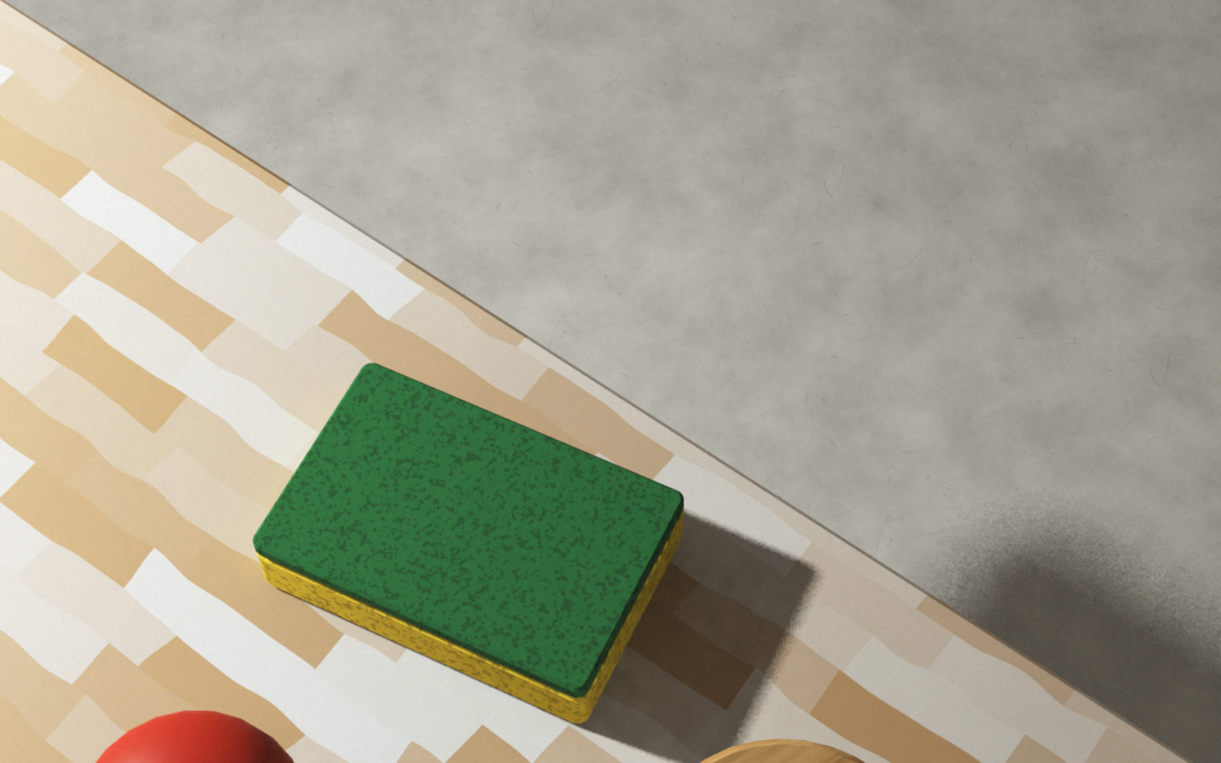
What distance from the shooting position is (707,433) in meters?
1.454

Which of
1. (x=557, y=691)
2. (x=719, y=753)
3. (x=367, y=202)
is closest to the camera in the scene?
(x=719, y=753)

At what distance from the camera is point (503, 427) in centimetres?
59.1

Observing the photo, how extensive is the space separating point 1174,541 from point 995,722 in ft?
2.907

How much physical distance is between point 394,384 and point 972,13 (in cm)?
116.6

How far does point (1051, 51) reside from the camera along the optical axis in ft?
5.386

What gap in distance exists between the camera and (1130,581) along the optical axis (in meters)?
1.392

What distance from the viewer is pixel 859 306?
1.511 meters

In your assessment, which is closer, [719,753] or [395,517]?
[719,753]

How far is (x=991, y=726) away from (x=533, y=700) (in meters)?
0.131

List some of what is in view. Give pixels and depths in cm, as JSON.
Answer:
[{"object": "sponge", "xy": [472, 540], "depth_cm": 57.1}]

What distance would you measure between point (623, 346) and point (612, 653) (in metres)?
0.933

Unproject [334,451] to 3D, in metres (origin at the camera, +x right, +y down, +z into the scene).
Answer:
(-0.081, 0.021, 0.586)

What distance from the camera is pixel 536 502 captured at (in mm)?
578

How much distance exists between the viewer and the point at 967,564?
1399mm

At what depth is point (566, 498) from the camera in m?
0.578

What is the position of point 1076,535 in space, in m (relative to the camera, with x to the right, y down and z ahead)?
(0.329, 0.109, 1.411)

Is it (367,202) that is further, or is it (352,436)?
(367,202)
